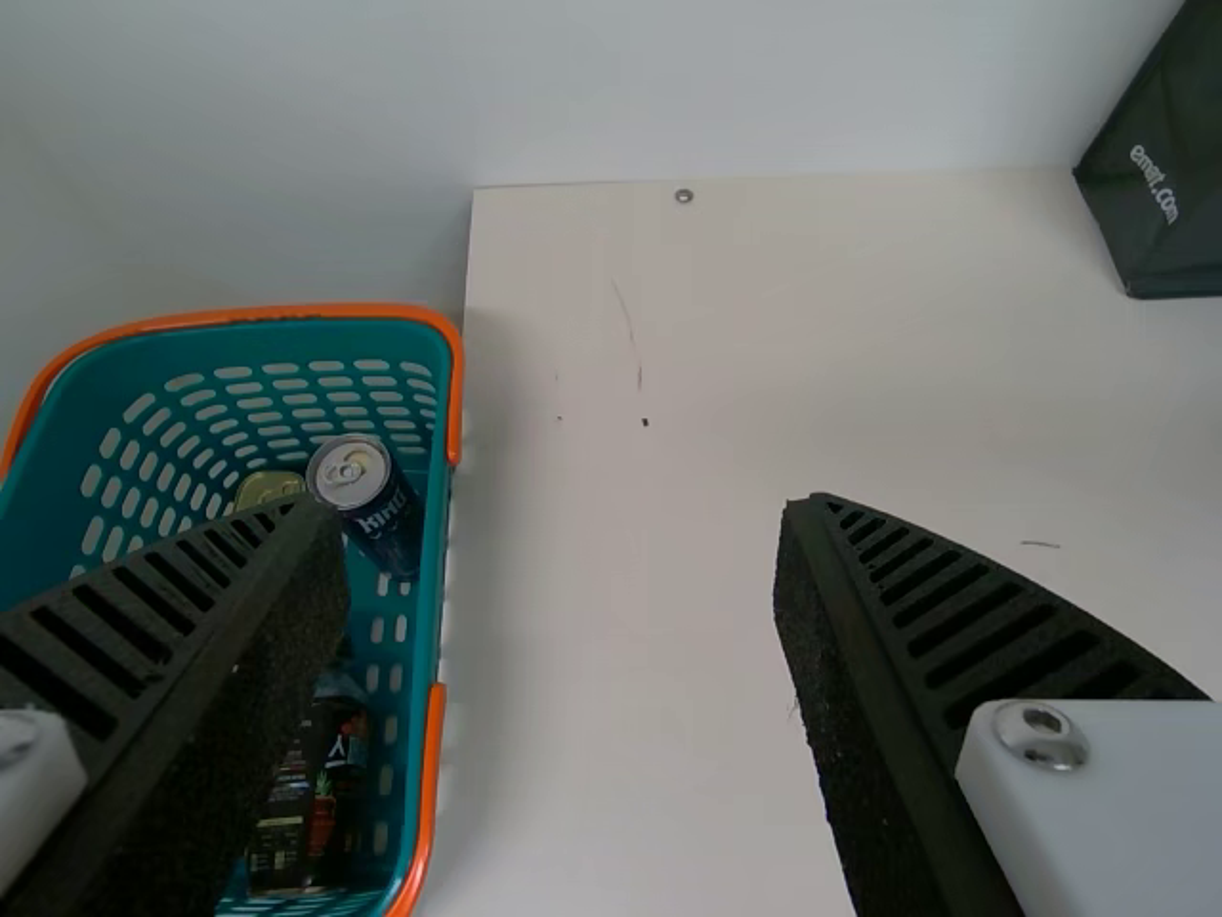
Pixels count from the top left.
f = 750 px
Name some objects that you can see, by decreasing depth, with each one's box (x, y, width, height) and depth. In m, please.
- gold can: [233, 470, 73, 42], 0.598 m
- teal plastic basket: [0, 304, 462, 613], 0.528 m
- dark blue can: [306, 434, 118, 147], 0.479 m

